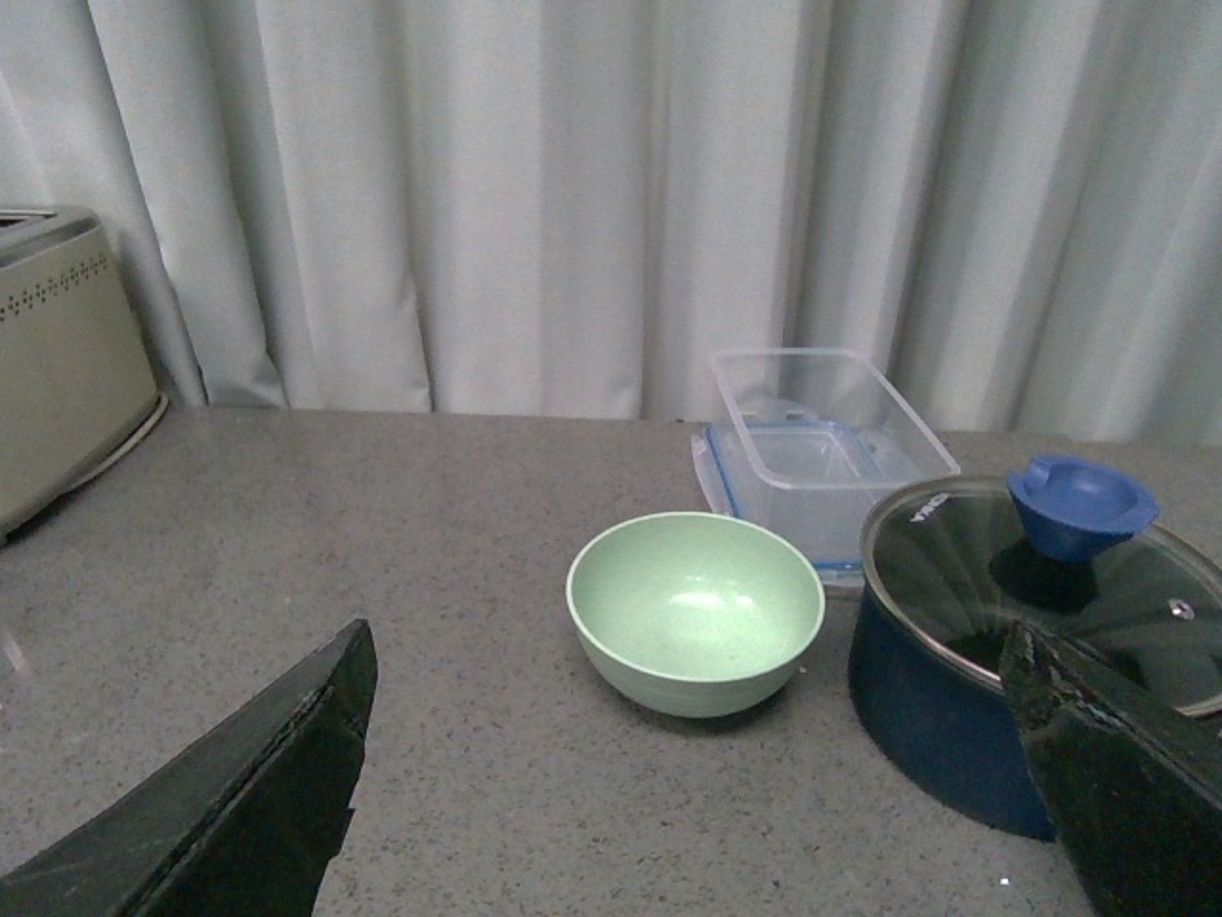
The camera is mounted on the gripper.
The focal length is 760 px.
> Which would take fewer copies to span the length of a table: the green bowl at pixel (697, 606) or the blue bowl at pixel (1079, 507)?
the green bowl
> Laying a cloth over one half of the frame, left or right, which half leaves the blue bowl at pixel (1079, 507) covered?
right
